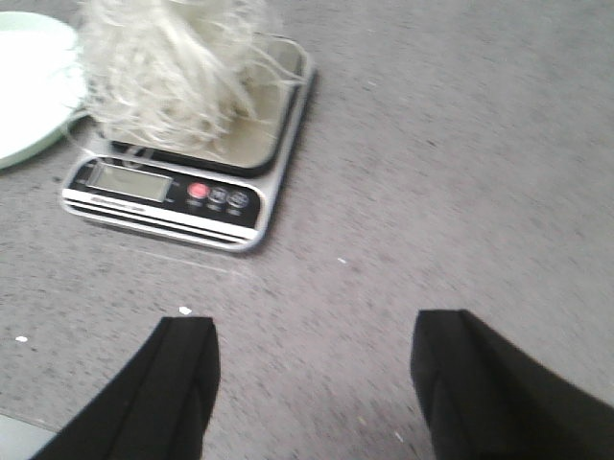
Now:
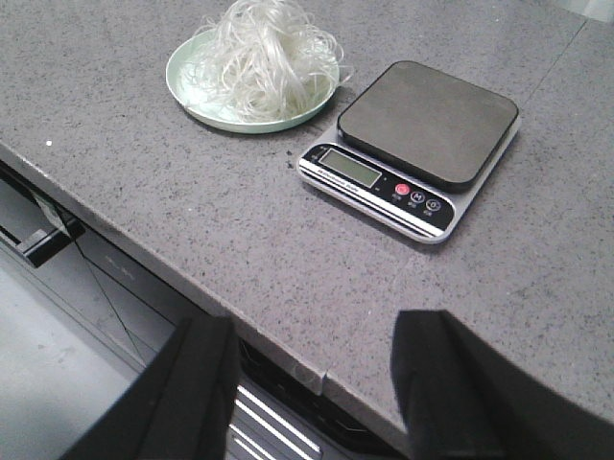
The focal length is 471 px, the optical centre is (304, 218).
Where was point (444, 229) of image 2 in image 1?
[258, 227]
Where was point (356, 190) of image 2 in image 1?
[144, 210]
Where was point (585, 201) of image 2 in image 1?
[399, 134]
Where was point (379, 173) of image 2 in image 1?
[167, 179]
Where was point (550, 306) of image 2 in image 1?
[386, 270]
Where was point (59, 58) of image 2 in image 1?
out of view
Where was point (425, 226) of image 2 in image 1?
[236, 231]
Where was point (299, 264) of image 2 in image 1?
[101, 328]
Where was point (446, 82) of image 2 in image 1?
hidden
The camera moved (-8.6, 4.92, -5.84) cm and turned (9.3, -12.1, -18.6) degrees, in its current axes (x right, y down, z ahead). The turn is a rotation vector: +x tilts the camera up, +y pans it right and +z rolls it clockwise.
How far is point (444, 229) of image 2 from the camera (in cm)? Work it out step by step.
Same point in image 1: (258, 227)
Lens distortion: small
Corrected for the turn = (258, 227) rotated by (-9.3, 12.1, 18.6) degrees = (343, 304)
Shift in x = 343 - 444 = -101 px
Pixels from centre = 343 - 304 = 39 px
Depth = (focal length * move right - pixels from centre * move ahead) / shift = (471 * (-8.6) - 39 * (-5.84)) / (-101) = (-4050.6 - (-227.76)) / (-101) = -3822.84 / (-101) = 37.8 cm
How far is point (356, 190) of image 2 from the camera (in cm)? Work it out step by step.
Same point in image 1: (144, 210)
Lens distortion: small
Corrected for the turn = (144, 210) rotated by (-9.3, 12.1, 18.6) degrees = (245, 251)
Shift in x = 245 - 356 = -111 px
Pixels from centre = 245 - 304 = -59 px
Depth = (focal length * move right - pixels from centre * move ahead) / shift = (471 * (-8.6) - (-59) * (-5.84)) / (-111) = (-4050.6 - 344.56) / (-111) = -4395.16 / (-111) = 39.6 cm
